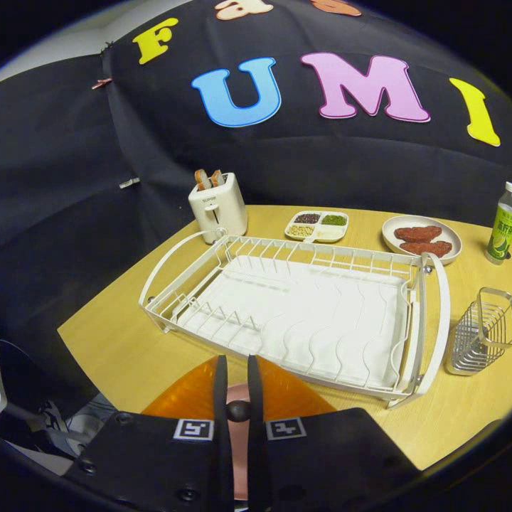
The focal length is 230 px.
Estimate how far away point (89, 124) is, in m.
0.64
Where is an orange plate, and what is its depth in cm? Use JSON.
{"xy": [177, 400], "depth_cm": 8.5}
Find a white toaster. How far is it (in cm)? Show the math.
Location: (218, 205)
Edges: (194, 217), (243, 200)
Span in pixels = sqrt((243 - 194)^2 + (217 - 200)^2) = 52 px
True span: about 12.8 cm
Distance = focal length * true span / span in pixels = 230 * 12.8 / 52 = 56.6 cm
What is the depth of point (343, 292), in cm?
34.8
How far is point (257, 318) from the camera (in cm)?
35.7
